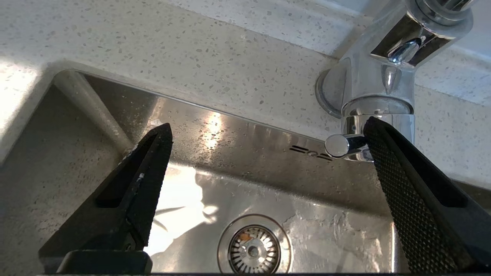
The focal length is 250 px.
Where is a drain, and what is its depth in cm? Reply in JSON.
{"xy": [254, 244], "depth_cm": 40.2}
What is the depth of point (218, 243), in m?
0.395
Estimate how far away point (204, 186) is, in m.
0.424
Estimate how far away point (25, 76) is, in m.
0.206
